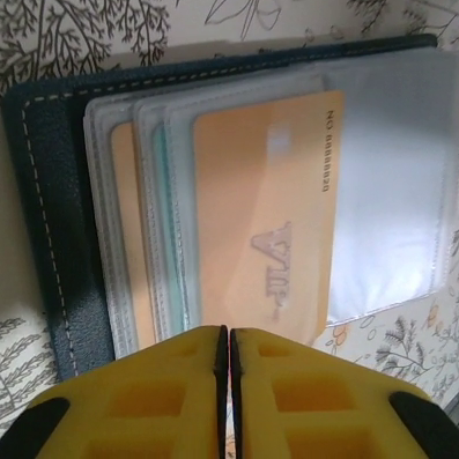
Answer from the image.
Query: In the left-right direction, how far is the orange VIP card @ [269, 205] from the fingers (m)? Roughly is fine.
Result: 0.01 m right
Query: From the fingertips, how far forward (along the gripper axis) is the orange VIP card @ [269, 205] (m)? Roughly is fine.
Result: About 0.04 m
